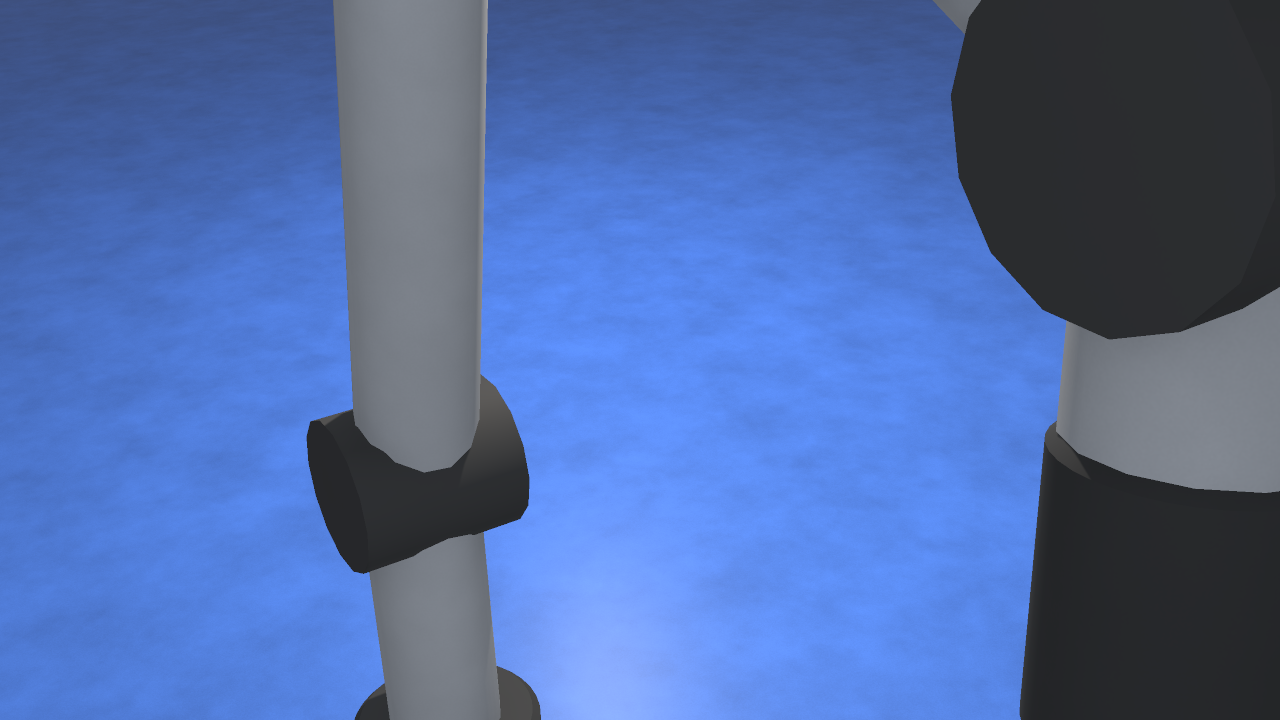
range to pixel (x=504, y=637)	86 centimetres
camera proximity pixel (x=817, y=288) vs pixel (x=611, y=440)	pixel (x=611, y=440)
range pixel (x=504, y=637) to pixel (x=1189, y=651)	62 centimetres
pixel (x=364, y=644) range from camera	86 centimetres
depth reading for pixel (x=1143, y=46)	24 centimetres
